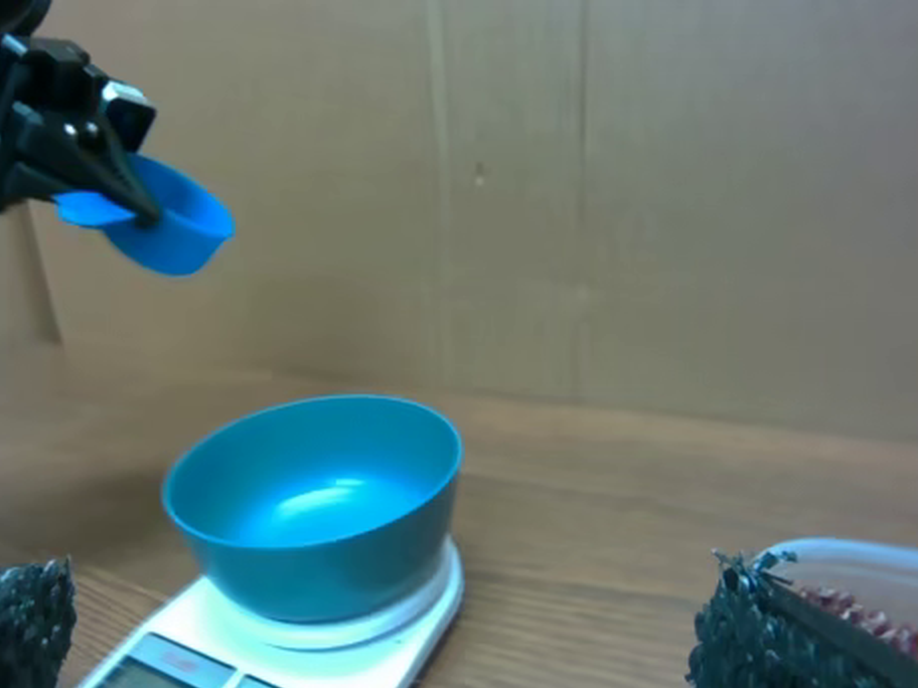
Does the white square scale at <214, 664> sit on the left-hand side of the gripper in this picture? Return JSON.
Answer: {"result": true}
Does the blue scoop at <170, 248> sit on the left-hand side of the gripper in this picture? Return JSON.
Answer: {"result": true}
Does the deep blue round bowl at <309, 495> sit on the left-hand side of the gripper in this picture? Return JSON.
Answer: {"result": true}
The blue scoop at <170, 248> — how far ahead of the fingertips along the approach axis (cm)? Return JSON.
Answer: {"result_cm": 31.5}
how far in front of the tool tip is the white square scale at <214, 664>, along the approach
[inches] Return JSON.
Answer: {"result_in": 6.7}
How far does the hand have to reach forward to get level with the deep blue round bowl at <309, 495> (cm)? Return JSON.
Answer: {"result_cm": 29.4}
